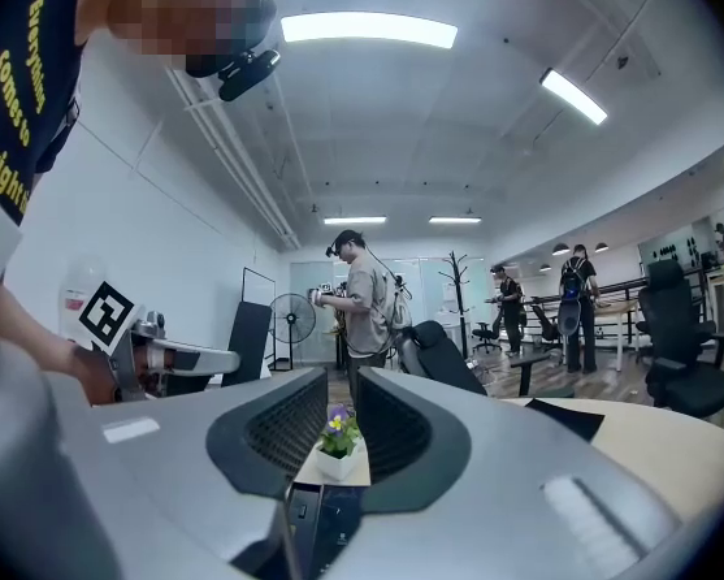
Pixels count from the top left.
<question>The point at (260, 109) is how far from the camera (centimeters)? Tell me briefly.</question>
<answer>Measured from the camera, the point at (260, 109) is 181.4cm away.</answer>
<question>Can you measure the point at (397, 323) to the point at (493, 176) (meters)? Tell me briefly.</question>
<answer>The 3D distance between the point at (397, 323) and the point at (493, 176) comes to 4.291m.</answer>
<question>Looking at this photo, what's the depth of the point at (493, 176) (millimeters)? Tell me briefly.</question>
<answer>From the viewpoint of this photo, the point at (493, 176) is 3429mm away.</answer>
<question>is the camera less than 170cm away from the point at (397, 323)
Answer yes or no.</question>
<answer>yes</answer>
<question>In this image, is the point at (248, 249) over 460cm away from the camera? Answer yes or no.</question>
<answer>no</answer>
